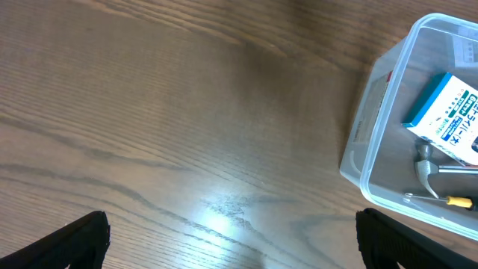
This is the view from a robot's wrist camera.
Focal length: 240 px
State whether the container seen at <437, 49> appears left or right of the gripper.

right

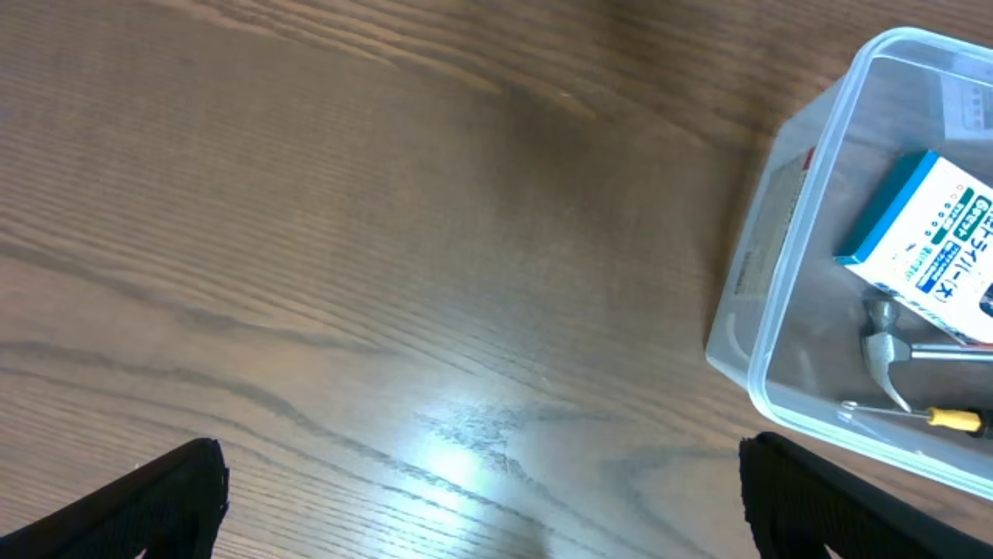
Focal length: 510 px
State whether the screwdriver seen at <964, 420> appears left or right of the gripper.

right

